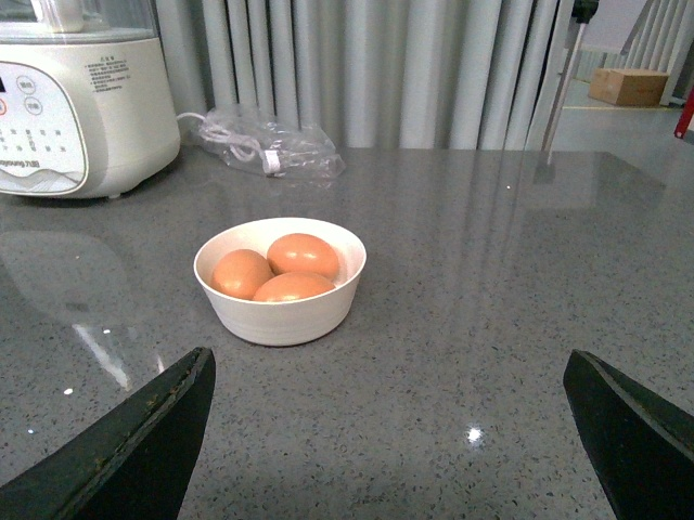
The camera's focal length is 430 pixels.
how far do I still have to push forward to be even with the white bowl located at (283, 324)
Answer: 14.0 centimetres
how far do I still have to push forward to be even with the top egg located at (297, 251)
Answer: 21.3 centimetres
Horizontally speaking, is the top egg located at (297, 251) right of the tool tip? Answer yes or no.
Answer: no
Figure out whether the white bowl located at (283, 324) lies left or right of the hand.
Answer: left
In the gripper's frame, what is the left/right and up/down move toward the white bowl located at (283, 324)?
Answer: left by 4.9 centimetres, down by 9.8 centimetres
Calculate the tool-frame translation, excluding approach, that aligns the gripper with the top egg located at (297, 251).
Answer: left by 4.7 centimetres, down by 8.6 centimetres
